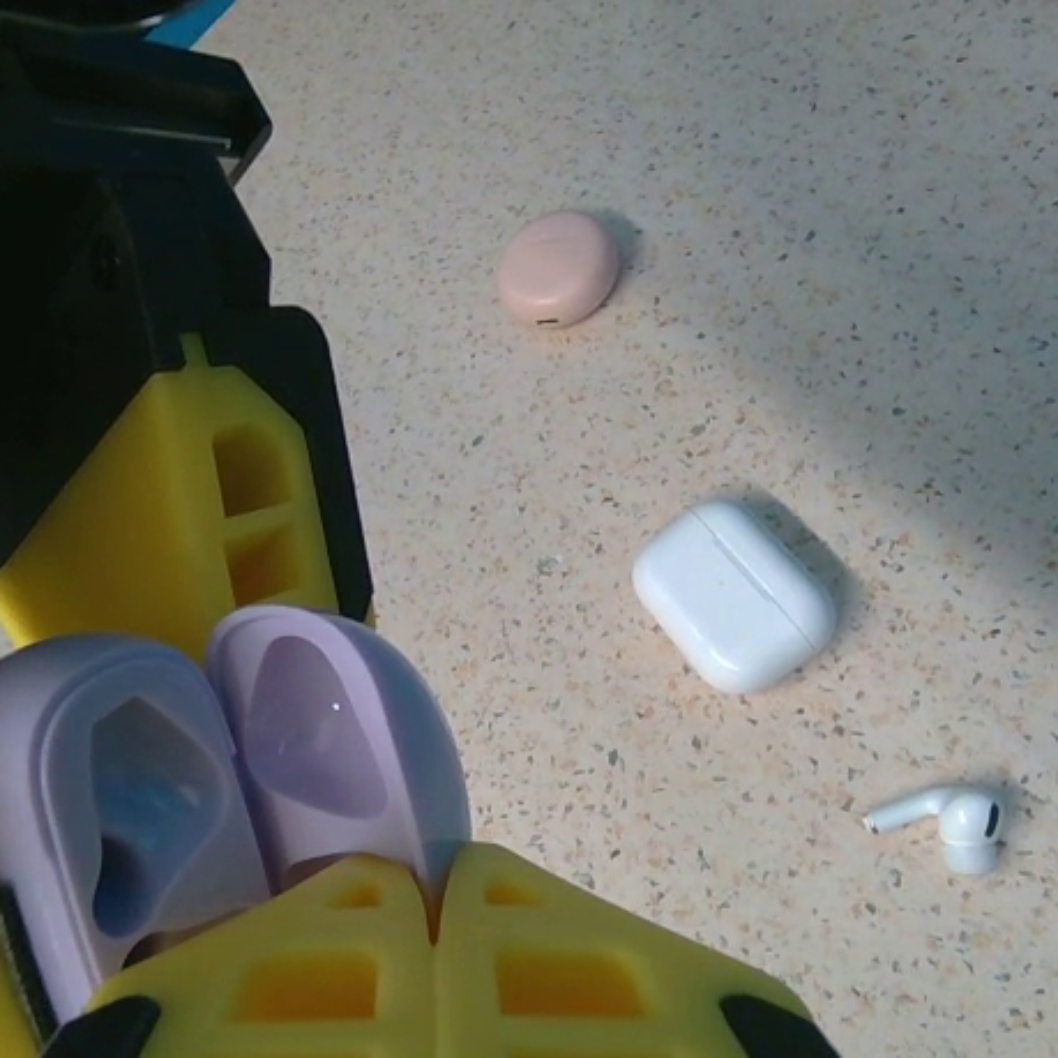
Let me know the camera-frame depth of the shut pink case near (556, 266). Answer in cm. 34.8 centimetres.
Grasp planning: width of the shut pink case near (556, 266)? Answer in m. 0.048 metres wide.
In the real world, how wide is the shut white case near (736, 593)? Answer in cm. Probably around 5.7 centimetres.
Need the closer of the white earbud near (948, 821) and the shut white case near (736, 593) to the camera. The closer one is the white earbud.
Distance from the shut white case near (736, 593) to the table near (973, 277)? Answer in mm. It comes to 136 millimetres.
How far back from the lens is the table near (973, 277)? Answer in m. Approximately 0.292 metres.
